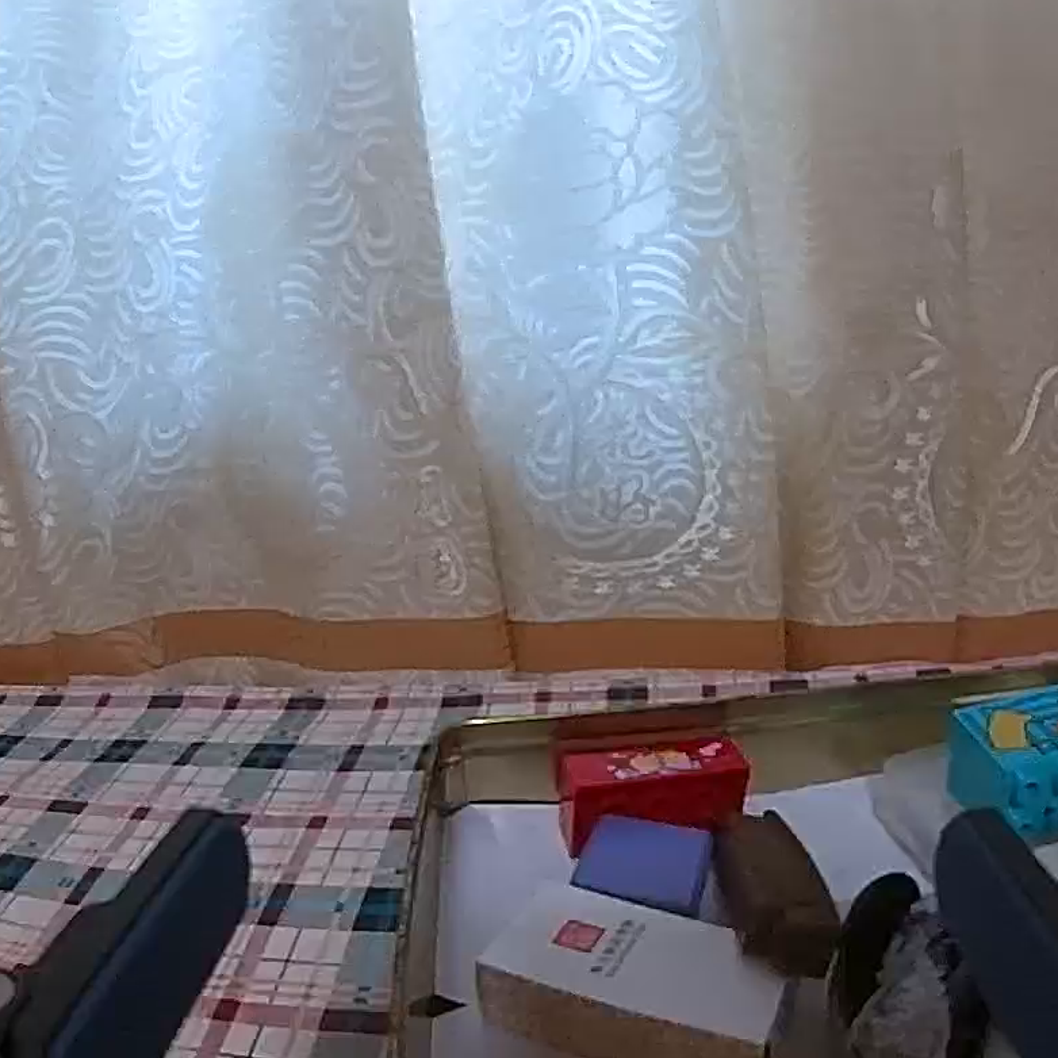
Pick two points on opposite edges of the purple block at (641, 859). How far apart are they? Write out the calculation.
Real size ≈ 3.9 cm
Edge pixels: (585, 845), (707, 876)
Size in the image = √((707 - 585)² + (876 - 845)²) = 126 px
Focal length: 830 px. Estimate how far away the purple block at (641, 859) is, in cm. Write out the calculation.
Distance = focal length × real size / size in the image = 830 × 3.9 / 126 = 25.7 cm
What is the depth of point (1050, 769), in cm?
22.3
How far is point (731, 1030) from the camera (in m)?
0.171
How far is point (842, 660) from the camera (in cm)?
45.1
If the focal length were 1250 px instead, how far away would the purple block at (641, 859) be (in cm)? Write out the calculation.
Distance = focal length × real size / size in the image = 1250 × 3.9 / 126 = 38.7 cm
